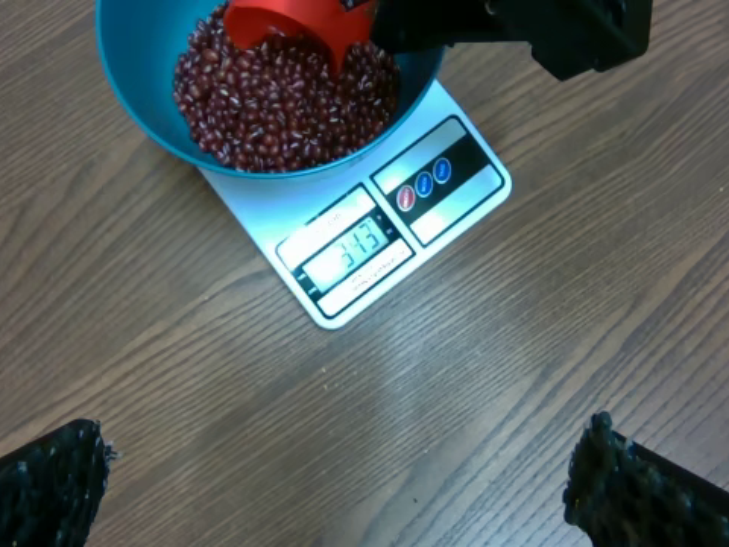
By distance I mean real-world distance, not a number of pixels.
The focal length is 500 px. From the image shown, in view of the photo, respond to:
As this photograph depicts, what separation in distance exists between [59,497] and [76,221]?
11.15 inches

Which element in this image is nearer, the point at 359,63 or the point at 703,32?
the point at 359,63

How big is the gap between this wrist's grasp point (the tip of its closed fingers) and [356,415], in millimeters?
218

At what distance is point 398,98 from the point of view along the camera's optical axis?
279 mm

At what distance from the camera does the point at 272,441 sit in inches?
11.90

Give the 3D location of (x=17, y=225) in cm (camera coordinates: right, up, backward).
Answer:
(-22.9, 3.1, -31.4)

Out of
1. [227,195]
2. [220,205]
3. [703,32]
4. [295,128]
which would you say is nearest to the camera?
[295,128]

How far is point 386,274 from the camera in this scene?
0.994ft

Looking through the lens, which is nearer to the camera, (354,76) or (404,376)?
(354,76)

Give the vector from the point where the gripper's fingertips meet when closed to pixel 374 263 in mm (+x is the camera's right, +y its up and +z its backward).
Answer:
(10, 40, -207)

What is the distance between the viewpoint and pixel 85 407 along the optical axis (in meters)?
0.30

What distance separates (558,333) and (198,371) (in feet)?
0.75

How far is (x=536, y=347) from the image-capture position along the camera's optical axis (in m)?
0.32

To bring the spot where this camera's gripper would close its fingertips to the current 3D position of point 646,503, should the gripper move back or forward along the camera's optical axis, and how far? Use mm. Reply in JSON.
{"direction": "back", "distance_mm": 19}

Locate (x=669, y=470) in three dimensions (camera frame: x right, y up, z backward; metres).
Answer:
(0.046, -0.030, -0.075)

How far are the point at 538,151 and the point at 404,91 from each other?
11.2 centimetres

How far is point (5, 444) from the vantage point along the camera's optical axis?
11.65 inches

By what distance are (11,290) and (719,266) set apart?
0.46 m

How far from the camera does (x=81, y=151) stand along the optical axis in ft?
1.06

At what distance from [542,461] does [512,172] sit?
184 mm

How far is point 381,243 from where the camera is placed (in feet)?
0.99

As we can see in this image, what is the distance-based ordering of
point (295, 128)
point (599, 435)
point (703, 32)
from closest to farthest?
point (599, 435) → point (295, 128) → point (703, 32)

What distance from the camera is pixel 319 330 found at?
0.31 meters

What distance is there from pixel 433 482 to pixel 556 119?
0.25 m

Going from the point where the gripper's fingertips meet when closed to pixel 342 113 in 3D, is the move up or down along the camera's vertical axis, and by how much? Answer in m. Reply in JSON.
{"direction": "up", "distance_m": 0.121}

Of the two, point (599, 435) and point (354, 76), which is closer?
point (599, 435)

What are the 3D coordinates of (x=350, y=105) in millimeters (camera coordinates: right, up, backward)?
(-8, 92, -271)
